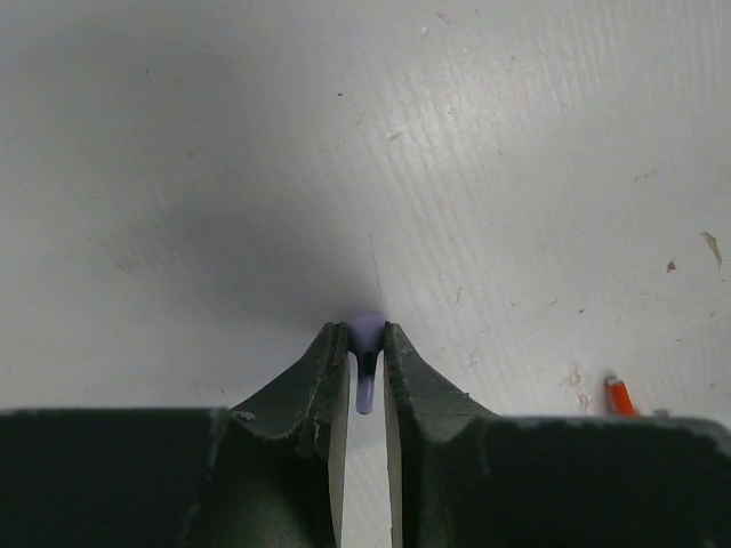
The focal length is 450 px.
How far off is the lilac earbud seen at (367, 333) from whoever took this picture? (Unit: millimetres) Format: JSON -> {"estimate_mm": 153}
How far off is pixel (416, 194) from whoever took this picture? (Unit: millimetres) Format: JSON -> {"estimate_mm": 140}
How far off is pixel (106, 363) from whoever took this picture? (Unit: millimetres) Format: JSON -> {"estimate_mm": 148}
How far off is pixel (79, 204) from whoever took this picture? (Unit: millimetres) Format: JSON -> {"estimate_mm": 131}
